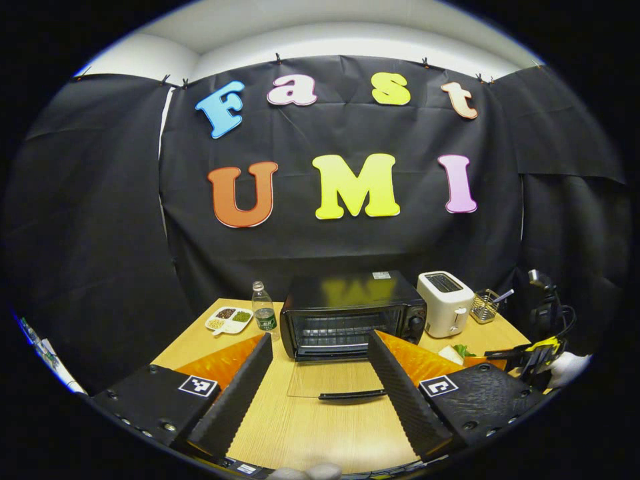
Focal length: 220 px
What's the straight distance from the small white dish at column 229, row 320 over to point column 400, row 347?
approximately 68.1 cm
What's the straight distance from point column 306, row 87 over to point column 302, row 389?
approximately 125.9 cm
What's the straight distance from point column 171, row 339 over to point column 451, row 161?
approximately 160.6 cm
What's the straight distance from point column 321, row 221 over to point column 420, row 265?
approximately 48.1 cm
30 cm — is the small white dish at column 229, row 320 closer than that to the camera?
no
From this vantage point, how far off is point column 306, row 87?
approximately 75.0 cm
